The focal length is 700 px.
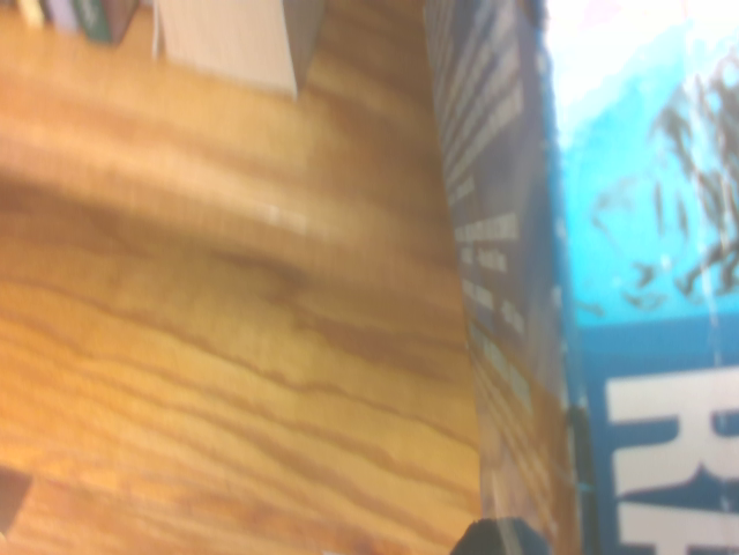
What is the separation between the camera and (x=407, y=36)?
0.795 ft

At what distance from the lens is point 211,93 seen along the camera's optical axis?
0.698 ft

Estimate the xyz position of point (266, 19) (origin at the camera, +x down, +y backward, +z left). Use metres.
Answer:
(-0.071, -0.200, 0.030)

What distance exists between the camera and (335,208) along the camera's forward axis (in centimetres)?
20.3

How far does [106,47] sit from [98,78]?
12mm

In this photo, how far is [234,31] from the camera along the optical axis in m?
0.20

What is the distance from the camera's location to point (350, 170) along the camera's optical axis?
0.689 ft

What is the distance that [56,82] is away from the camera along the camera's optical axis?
0.663 feet

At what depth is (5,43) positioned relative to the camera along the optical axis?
205 millimetres

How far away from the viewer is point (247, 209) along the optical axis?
0.643 ft

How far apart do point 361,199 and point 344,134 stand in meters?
0.02

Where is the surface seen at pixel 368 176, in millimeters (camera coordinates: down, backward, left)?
(-28, -211, 1)

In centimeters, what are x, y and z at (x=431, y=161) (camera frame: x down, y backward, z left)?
(-3.4, -21.7, -1.9)

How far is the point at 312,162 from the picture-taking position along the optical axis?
20.9cm
